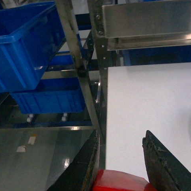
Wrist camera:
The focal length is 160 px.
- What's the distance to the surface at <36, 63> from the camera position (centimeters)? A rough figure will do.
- It's about 54 centimeters away.
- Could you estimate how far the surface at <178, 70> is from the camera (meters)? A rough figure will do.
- Roughly 0.44 meters.
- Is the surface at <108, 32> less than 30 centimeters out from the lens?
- no
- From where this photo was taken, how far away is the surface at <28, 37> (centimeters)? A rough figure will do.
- I'd say 49 centimeters.
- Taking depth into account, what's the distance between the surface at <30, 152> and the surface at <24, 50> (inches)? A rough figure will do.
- About 36 inches.
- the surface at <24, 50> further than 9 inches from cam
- yes
